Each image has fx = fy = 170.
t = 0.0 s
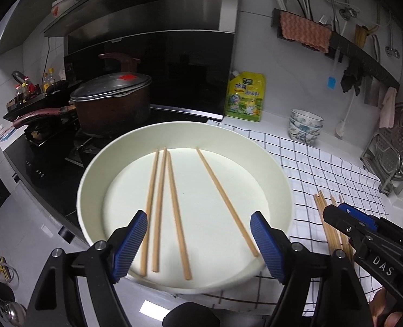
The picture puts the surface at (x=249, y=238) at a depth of 19.7 centimetres.
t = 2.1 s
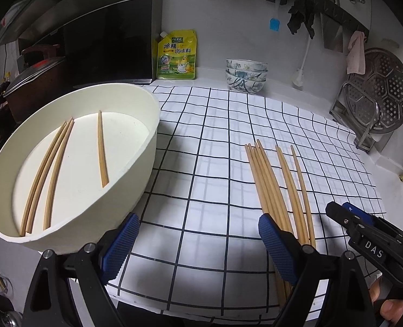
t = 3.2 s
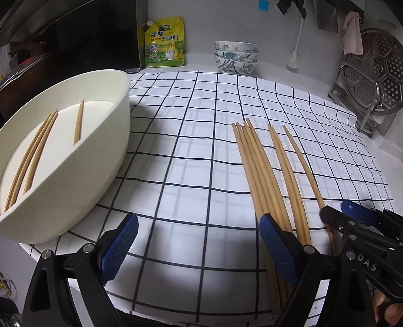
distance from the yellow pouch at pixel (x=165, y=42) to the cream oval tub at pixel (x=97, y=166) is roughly 47.8 centimetres
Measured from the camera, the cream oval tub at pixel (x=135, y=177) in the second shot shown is 12.9 centimetres away.
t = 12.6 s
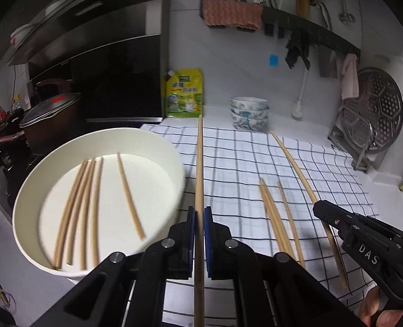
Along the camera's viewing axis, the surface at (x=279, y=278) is 5.2 centimetres out.
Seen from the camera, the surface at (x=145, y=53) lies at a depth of 40.6 centimetres.
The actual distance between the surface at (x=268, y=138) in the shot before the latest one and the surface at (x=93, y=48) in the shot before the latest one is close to 57.7 centimetres.
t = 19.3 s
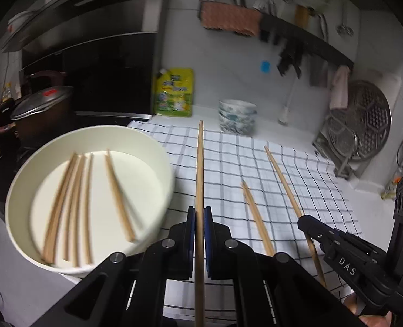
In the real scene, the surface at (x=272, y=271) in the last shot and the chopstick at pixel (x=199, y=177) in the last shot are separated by 10.3 centimetres, point to point.
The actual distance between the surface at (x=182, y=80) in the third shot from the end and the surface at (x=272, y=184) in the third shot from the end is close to 29.7 centimetres.
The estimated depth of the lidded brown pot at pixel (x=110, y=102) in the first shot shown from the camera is 25.5 centimetres.
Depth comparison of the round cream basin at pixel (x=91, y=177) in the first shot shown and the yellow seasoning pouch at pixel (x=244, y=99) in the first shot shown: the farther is the yellow seasoning pouch.
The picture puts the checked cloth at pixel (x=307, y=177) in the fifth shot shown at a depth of 39.9 centimetres.
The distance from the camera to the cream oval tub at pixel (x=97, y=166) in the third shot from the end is 11.4 centimetres.
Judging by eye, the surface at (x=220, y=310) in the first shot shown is 13.5 centimetres from the camera.
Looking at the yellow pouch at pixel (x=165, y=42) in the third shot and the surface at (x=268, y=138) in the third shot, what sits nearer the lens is the surface at (x=268, y=138) in the third shot.
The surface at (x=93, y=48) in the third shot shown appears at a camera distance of 35.4 centimetres.
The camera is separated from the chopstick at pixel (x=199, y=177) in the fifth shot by 14.9 centimetres.
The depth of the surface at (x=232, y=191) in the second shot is 20.3 centimetres.
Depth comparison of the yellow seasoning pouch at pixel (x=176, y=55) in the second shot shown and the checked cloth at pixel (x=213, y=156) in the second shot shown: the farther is the yellow seasoning pouch.
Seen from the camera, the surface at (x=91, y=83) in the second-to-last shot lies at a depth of 47.0 centimetres.
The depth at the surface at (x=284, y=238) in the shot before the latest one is 20.9 centimetres.
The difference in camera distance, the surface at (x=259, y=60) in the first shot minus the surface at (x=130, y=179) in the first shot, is 20.3 centimetres.
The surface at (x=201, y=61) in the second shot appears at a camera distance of 47.2 centimetres.
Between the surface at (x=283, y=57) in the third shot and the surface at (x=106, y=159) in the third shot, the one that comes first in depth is the surface at (x=106, y=159) in the third shot.
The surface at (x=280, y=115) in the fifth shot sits 56.2 centimetres from the camera.
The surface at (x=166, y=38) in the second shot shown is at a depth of 41.1 centimetres.
